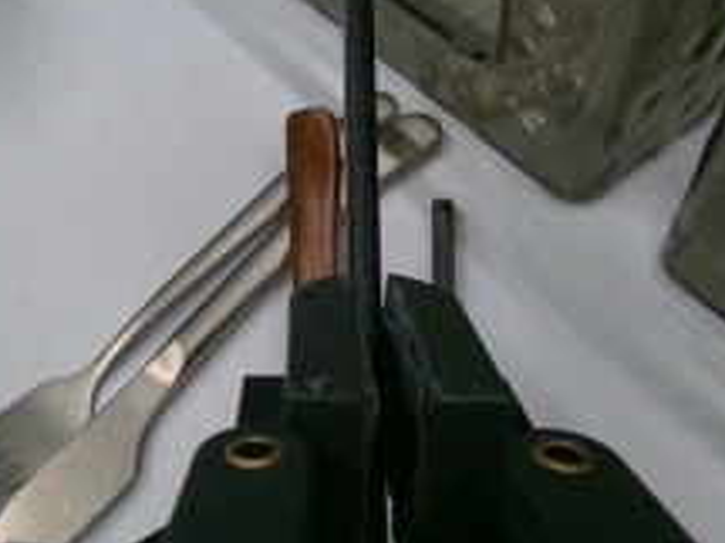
The depth of the black chopstick @ column 355, row 79 is 142 mm.
The distance from the camera to the spot at pixel column 288, row 139 is 219 mm.
The spot at pixel column 52, row 237 lies at roughly 225 mm from the camera.
The estimated depth of the spot at pixel column 143, row 365 from the camera is 193 mm.
The spot at pixel column 143, row 365 lies at a distance from the black chopstick @ column 355, row 79 of about 99 mm.
The depth at the spot at pixel column 507, row 298 is 201 mm.
